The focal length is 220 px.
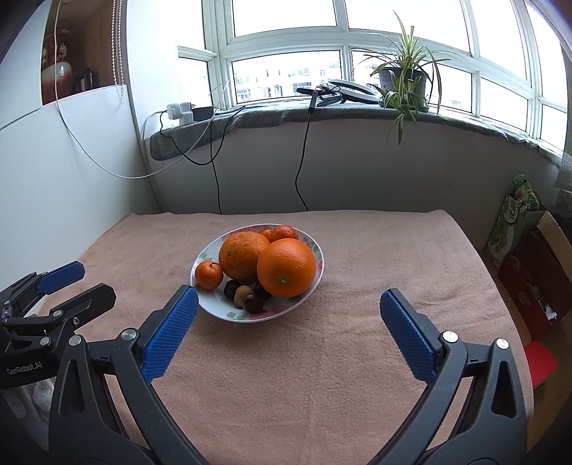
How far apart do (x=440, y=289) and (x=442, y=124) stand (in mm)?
413

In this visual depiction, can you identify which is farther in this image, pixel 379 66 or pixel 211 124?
pixel 211 124

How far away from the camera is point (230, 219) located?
44.2 cm

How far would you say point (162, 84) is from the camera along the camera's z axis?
0.564 metres

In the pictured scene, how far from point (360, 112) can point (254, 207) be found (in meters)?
0.366

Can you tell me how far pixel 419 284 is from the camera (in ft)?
0.823

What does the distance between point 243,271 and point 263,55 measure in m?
1.234

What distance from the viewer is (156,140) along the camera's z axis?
525 millimetres

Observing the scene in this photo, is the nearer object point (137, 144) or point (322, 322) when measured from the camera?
point (322, 322)

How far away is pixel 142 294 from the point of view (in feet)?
0.937

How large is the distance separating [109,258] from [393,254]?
1.807 ft

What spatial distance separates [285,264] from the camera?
20.8cm

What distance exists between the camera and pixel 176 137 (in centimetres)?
51.3

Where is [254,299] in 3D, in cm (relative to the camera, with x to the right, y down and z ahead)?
(-3.3, 7.1, 22.6)

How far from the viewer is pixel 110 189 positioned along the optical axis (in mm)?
452

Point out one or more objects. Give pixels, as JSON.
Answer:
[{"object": "fruit plate", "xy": [318, 266]}]

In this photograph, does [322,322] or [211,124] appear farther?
[211,124]

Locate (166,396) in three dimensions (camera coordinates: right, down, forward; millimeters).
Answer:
(-125, 173, 157)
